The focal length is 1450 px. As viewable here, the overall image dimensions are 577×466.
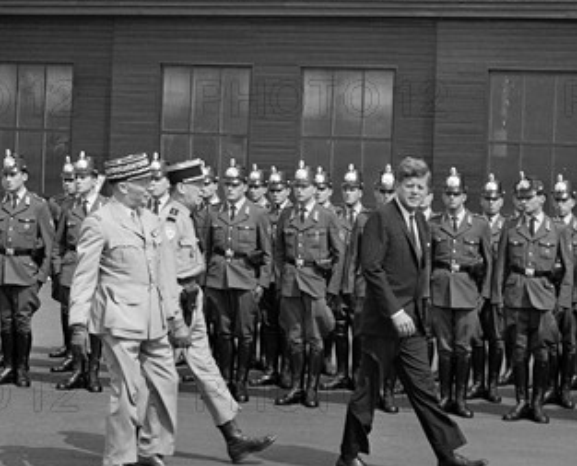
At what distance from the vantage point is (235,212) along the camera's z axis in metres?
13.5

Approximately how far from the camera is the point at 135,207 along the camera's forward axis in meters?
9.17

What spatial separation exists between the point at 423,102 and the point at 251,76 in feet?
9.49

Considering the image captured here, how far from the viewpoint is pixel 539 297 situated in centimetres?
1213

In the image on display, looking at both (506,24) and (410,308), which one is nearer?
(410,308)

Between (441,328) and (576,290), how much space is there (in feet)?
4.18

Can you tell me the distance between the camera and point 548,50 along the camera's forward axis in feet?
73.6

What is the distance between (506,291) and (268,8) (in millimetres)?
12236

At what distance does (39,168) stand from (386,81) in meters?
6.14

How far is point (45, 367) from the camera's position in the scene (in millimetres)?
14662

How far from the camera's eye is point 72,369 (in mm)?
14006

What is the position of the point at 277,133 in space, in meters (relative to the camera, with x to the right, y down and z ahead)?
(-0.18, -1.61, 23.50)

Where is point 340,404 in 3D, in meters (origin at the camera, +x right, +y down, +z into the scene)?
(0.45, 1.50, 12.70)

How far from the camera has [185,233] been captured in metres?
10.3

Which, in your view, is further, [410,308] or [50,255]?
[50,255]

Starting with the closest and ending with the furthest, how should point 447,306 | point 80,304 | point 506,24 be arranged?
point 80,304 < point 447,306 < point 506,24

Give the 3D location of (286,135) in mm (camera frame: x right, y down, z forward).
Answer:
(-29, -1577, 23460)

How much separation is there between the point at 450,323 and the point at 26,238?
396cm

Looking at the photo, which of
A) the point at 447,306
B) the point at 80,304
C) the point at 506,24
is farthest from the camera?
the point at 506,24

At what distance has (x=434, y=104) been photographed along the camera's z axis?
75.0ft

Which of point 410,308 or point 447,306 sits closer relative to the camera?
point 410,308

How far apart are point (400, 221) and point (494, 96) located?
44.4ft

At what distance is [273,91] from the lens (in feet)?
77.6
